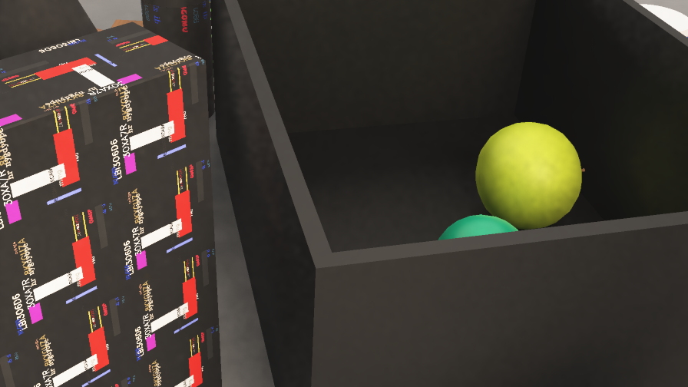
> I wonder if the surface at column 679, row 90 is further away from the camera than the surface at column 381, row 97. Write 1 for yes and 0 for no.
0
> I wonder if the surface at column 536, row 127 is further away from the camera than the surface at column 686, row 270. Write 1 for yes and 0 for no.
1
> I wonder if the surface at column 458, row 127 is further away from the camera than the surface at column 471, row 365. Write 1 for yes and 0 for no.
1
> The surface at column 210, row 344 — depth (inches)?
18.2
